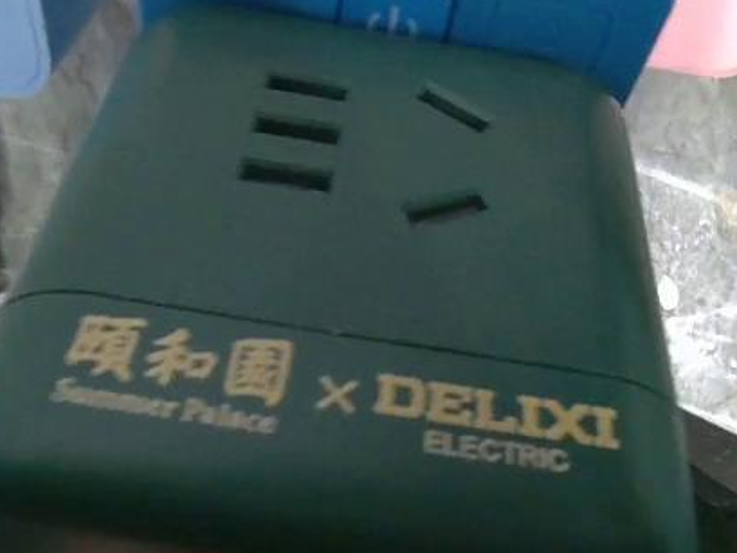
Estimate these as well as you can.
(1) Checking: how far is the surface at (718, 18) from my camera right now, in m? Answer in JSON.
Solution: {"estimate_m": 0.146}
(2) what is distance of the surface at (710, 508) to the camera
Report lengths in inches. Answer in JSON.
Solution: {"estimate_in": 2.9}
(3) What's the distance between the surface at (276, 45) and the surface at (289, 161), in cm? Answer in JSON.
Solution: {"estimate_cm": 1.7}
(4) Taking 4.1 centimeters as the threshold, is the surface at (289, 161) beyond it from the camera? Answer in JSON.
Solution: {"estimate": true}
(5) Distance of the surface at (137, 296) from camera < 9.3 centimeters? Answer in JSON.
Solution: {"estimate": true}
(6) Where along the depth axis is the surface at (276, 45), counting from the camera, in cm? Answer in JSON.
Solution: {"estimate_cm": 8.2}
